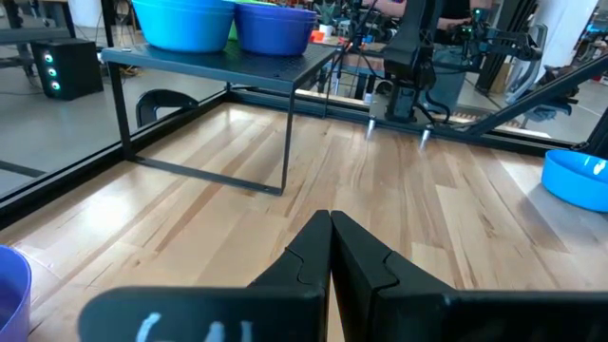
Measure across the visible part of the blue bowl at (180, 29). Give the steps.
Physical size ≈ 9.9 cm
Opposite edges: (140, 25), (227, 34)
Apparent size = √((227 − 140)² + (34 − 25)²) = 87 px
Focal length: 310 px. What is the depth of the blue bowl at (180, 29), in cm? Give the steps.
Distance from the camera = focal length × physical size / apparent size = 310 × 9.9 / 87 = 35.3 cm
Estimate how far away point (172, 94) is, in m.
0.527
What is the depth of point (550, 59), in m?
3.752
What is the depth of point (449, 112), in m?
0.624
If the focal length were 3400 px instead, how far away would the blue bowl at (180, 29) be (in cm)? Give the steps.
Distance from the camera = focal length × physical size / apparent size = 3400 × 9.9 / 87 = 386.9 cm
